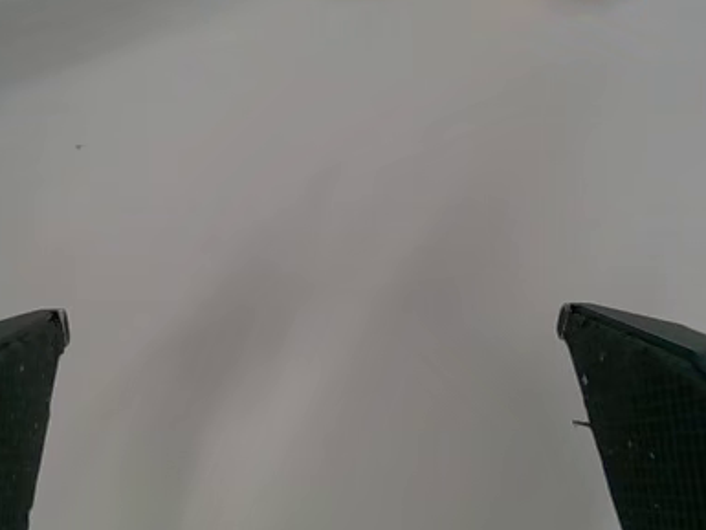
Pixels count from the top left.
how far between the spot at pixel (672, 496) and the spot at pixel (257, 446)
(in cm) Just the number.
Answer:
11.4
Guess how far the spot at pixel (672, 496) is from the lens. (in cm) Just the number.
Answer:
7.9
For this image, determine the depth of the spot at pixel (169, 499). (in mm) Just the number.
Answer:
162
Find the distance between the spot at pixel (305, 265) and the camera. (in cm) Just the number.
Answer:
21.9
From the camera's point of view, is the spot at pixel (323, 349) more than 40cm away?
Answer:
no
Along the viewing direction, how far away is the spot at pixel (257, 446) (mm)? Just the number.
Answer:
176
